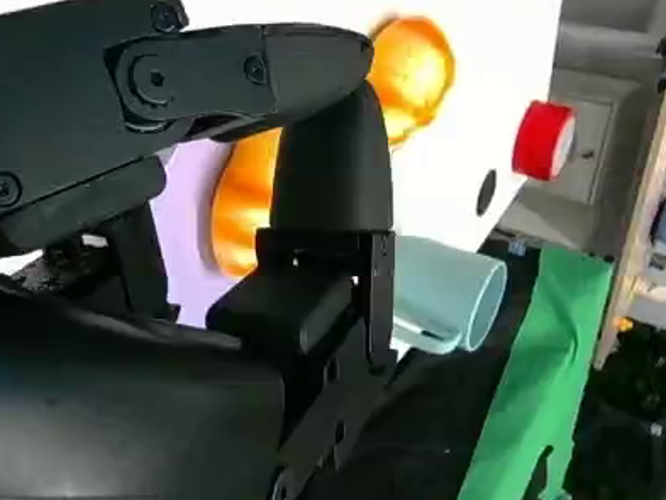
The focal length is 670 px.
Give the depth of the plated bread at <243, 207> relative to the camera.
~33 centimeters

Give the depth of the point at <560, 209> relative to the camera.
~238 centimeters

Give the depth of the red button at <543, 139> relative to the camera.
~81 centimeters

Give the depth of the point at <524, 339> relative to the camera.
~113 centimeters

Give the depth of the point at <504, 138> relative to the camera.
~77 centimeters

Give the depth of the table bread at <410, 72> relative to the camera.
~43 centimeters

